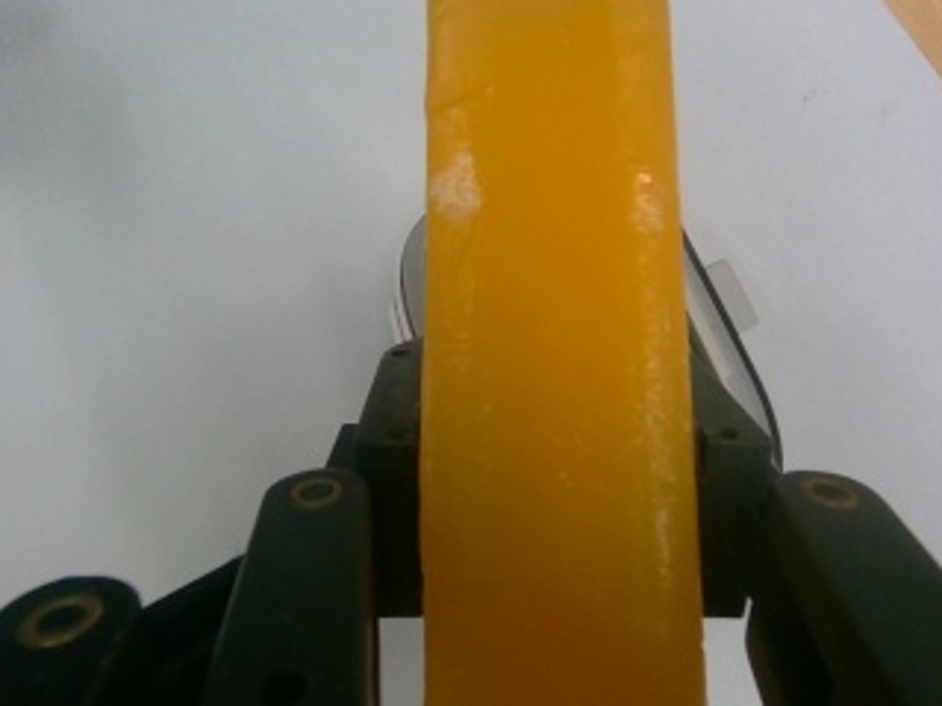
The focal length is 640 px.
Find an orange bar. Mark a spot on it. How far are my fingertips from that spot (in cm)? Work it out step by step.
Where the fingertips would meet: pixel (529, 389), depth ≈ 11.2 cm
Orange bar: pixel (560, 486), depth ≈ 6.9 cm
Forward = object depth − fingertip depth = 6.9 − 11.2 = -4.3 cm
Right of the fingertips ≈ 0.0 cm
Down from the fingertips ≈ 0.8 cm
Distance = √(forward² + right² + down²) = √((-4.3)² + 0.0² + 0.8²) = 4.4 cm
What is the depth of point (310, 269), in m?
0.239
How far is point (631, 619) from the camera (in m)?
0.067
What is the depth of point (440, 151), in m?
0.075
